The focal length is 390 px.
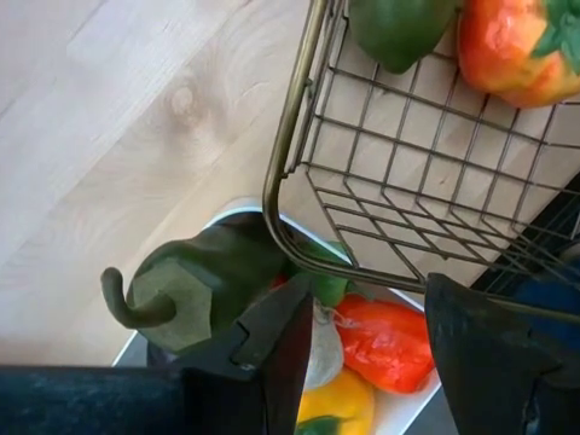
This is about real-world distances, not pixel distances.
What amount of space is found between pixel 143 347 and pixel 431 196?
191mm

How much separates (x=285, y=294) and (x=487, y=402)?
4.5 cm

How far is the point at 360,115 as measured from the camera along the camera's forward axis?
23.5cm

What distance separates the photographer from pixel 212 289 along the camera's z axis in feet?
0.374

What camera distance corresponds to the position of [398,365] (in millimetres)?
181

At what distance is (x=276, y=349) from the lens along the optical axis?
0.066m

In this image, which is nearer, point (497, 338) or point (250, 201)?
point (497, 338)

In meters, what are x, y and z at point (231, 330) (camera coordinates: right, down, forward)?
(-0.010, 0.020, 0.070)

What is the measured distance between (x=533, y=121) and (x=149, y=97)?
241 millimetres

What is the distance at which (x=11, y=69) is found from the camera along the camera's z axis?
21.0cm

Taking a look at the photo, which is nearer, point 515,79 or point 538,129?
point 515,79

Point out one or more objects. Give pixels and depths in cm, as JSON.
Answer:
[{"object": "green vegetable", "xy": [203, 284], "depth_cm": 11.4}, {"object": "yellow pepper", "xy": [336, 405], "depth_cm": 19.0}]

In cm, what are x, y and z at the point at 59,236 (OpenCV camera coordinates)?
(-13.0, 1.1, 23.1)

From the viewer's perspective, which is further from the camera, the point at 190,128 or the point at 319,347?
the point at 190,128

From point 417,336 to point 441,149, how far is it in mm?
125

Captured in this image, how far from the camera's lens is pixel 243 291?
4.95 inches

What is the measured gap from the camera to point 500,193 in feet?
0.847

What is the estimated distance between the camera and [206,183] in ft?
0.766
